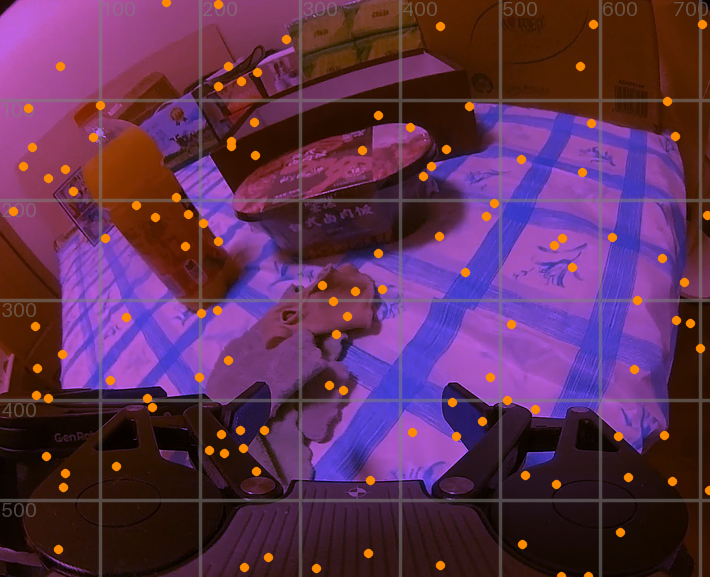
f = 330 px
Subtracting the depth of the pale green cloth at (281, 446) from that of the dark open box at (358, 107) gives 142 mm.
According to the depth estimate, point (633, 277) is 207 mm from the camera.
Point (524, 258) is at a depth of 265 mm.
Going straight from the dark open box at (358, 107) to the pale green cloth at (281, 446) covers 361 mm.
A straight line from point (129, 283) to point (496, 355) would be 570 mm long.
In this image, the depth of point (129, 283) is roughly 500 mm.
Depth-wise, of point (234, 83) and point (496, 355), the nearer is point (496, 355).
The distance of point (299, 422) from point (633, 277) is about 288 mm.
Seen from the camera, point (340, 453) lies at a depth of 207 mm.
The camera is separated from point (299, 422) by 228 mm.
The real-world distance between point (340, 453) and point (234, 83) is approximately 885 mm.
